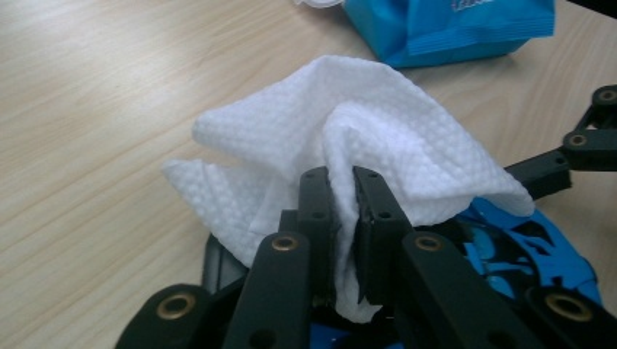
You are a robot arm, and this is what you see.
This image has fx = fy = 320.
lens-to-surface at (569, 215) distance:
6 inches
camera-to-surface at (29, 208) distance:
6 inches
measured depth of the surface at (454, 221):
4 inches
